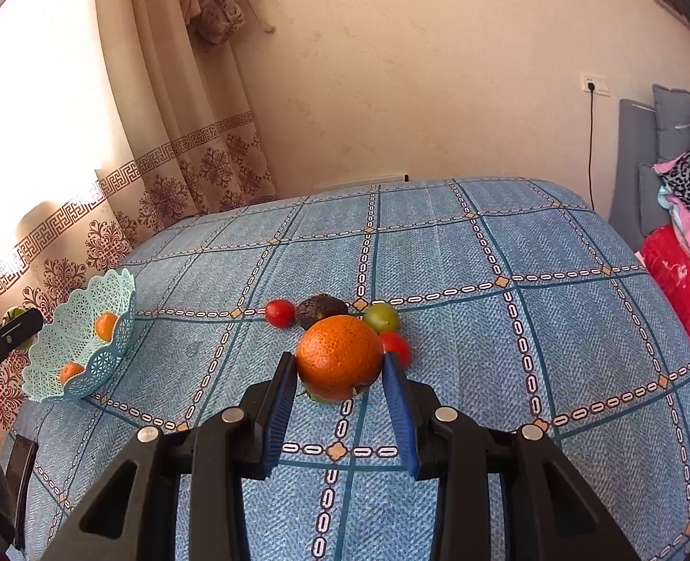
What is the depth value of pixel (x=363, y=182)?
122.1 cm
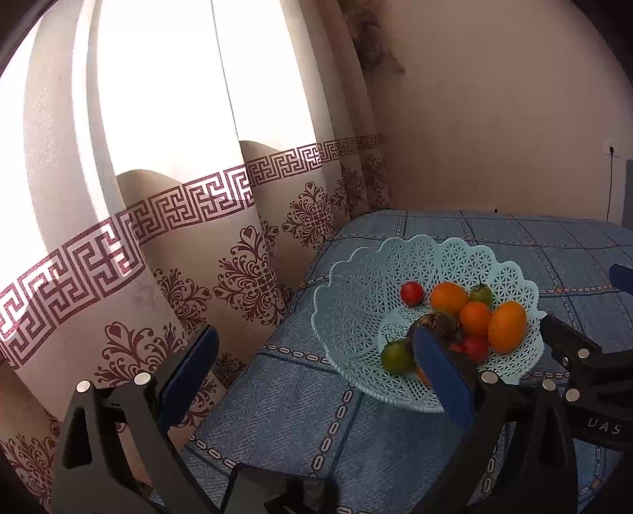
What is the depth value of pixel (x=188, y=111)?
20.7 cm
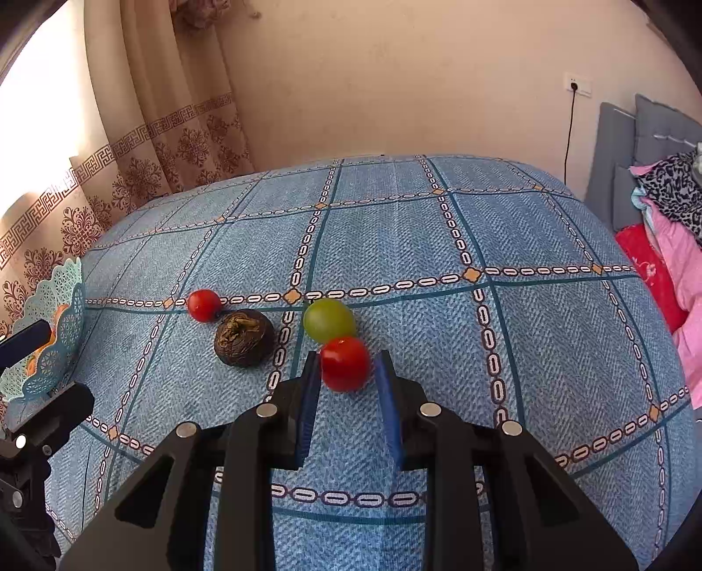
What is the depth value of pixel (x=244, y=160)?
104.8 cm
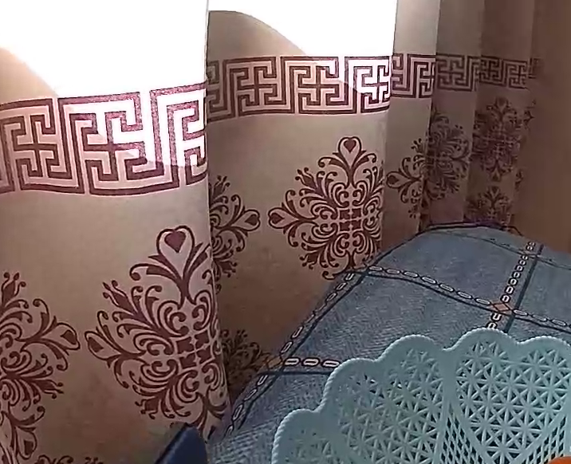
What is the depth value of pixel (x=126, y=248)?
24.4 cm
